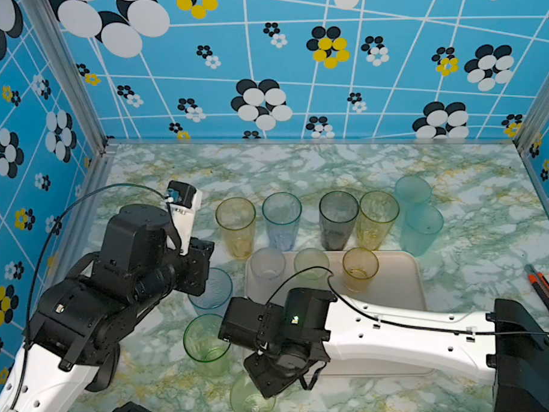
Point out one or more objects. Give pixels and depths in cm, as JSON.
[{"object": "tall blue glass", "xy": [282, 210], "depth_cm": 98.4}, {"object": "tall grey glass", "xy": [338, 212], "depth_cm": 97.8}]
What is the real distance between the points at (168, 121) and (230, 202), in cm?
43.6
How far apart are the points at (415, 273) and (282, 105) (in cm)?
54.7
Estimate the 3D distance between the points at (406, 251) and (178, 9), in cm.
73.7
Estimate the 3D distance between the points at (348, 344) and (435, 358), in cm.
9.1
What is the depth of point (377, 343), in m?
0.486
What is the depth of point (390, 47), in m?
1.055
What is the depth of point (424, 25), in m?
1.004
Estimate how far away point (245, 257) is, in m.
0.999
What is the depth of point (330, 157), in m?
1.194
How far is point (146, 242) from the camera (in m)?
0.479
